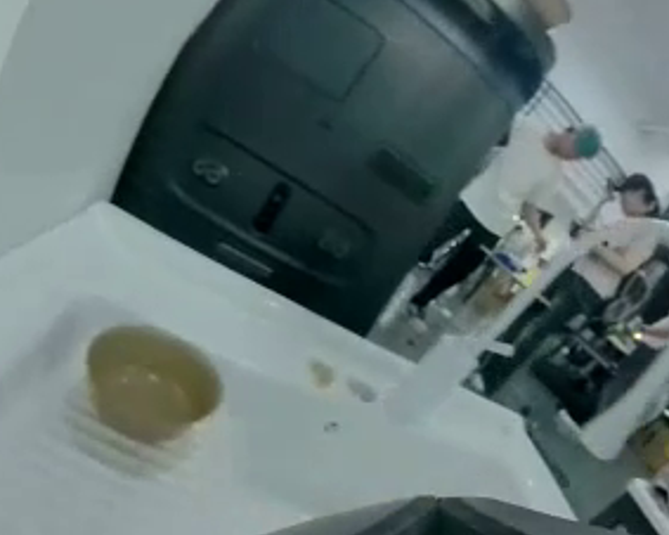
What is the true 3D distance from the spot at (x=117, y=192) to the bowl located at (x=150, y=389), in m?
Straight line: 0.416 metres.

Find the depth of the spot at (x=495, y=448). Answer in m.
Approximately 0.457 metres.

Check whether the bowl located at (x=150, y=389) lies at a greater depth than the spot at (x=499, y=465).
no

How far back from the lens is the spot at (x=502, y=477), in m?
Roughly 0.428 metres.

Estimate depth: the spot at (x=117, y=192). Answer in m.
The camera is 0.591 metres from the spot at (x=117, y=192).

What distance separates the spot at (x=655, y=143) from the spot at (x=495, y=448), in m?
approx 6.980 metres

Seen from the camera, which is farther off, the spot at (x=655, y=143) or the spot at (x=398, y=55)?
The spot at (x=655, y=143) is further away.

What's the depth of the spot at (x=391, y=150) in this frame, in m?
Estimated at 0.570 metres.

